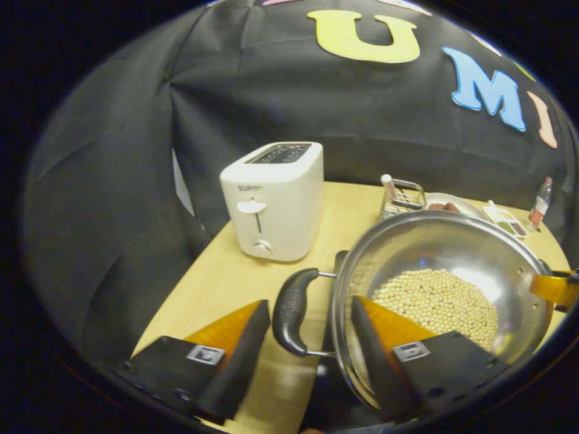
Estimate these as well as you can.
Give me the range from the camera to the steel pot at (431,240). Answer in cm. 20.4 centimeters
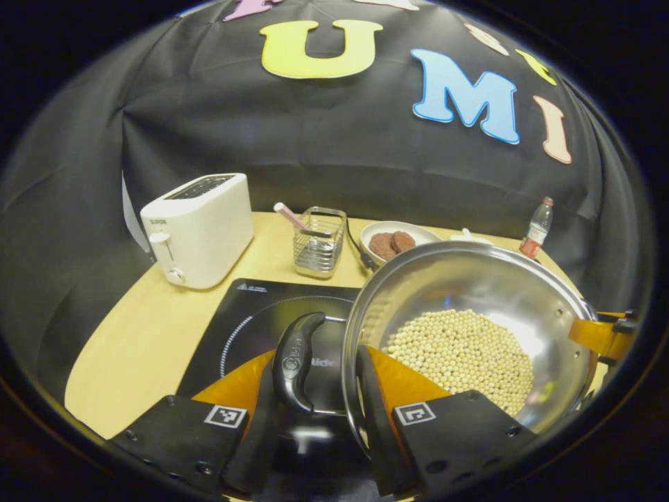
Give me the range from the camera to the black induction cooktop at (261,313). Answer in cm. 26.3 centimeters
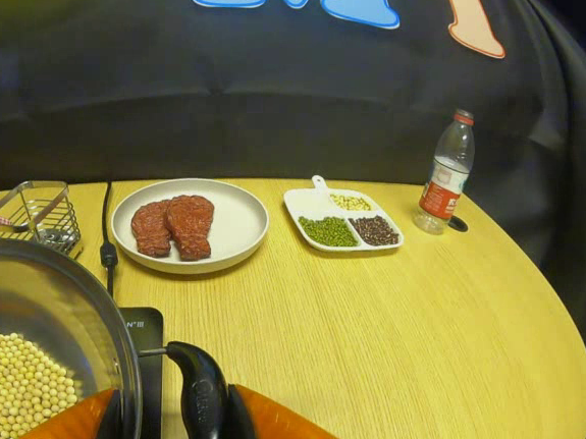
Give me the range from the camera to the plate at (243,226). Answer in cm. 43.5 centimeters
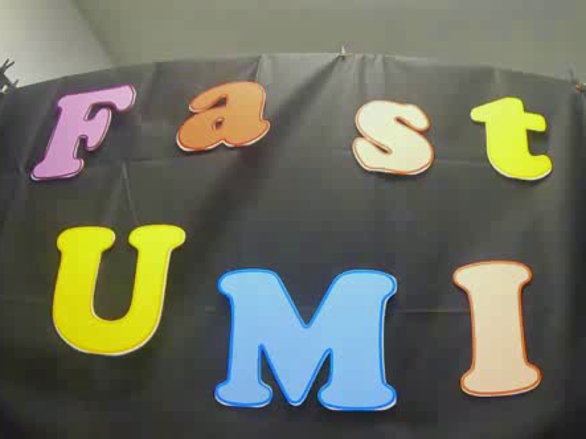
Give me the range from the camera to the spot at (541,144). Answer in cm. 92.3 centimeters
